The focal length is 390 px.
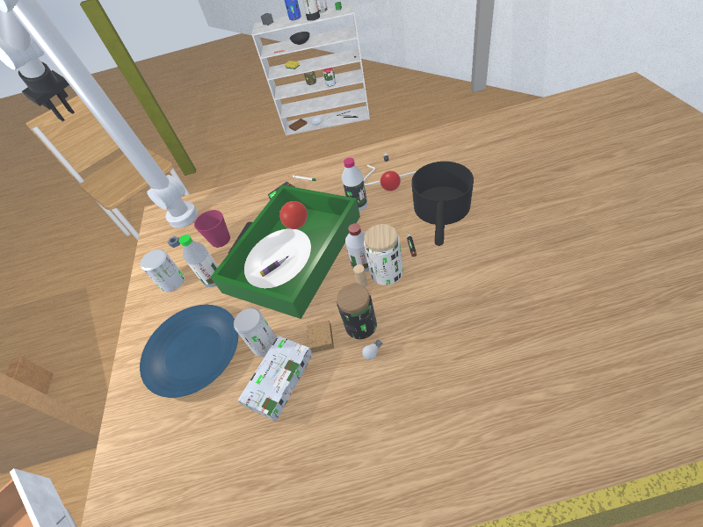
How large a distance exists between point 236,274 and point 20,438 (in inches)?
49.33

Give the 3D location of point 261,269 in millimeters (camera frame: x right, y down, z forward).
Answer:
(-251, 16, 1096)

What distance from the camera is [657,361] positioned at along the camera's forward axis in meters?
0.795

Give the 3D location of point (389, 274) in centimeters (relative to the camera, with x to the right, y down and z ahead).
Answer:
(9.5, 2.7, 98.3)

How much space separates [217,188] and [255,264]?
463 millimetres

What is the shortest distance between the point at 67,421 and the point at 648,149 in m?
2.244

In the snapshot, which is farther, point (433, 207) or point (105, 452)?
point (433, 207)

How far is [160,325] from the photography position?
40.67 inches

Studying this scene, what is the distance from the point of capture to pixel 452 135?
138.0 cm

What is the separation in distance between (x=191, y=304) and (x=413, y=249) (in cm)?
63.2

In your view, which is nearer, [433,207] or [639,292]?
[639,292]

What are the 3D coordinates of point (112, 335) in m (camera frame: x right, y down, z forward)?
(-1.296, 0.394, 2.139)

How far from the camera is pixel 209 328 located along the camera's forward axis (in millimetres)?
1027

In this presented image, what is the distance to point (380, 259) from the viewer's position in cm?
93.8

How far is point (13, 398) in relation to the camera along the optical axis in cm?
134.2

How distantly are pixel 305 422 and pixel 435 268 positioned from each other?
19.52 inches

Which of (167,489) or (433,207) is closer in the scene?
(167,489)

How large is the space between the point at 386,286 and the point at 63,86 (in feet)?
3.575

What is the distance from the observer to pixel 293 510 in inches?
28.95

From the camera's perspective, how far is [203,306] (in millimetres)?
1051

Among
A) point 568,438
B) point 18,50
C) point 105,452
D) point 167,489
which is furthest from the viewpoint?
point 18,50

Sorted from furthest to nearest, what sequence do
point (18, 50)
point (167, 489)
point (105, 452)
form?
point (18, 50) > point (105, 452) > point (167, 489)

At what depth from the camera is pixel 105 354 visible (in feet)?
6.792
